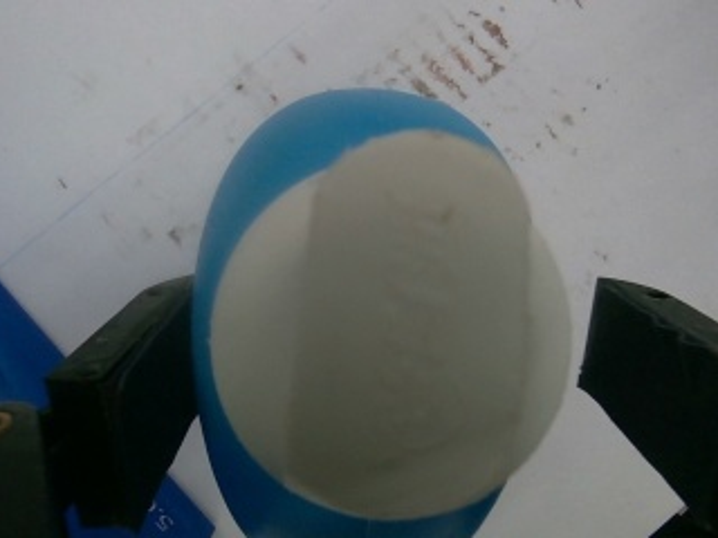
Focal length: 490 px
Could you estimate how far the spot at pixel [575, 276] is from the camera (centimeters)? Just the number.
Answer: 23.7
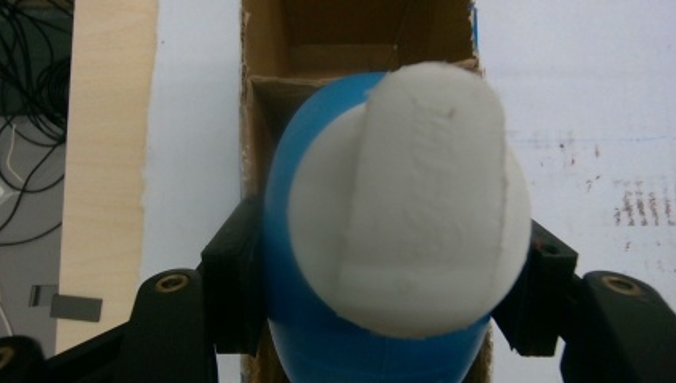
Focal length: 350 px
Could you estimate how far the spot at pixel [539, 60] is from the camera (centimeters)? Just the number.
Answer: 31.5
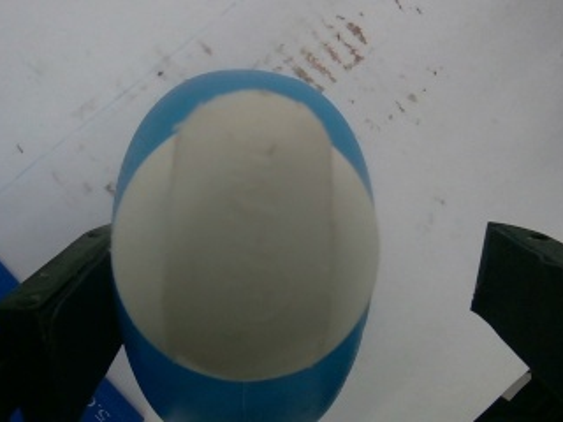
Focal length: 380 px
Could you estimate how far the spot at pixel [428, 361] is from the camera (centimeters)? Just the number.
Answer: 24.3
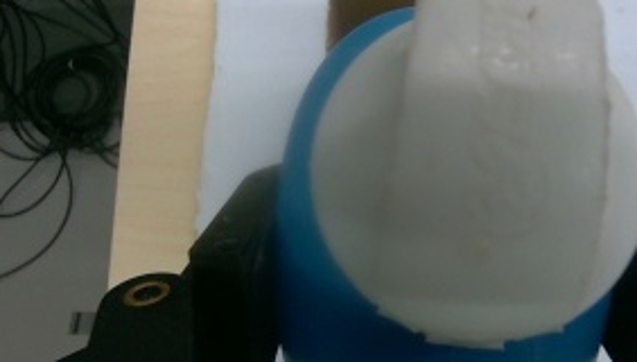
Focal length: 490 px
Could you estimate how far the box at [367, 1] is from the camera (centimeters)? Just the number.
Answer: 29.1
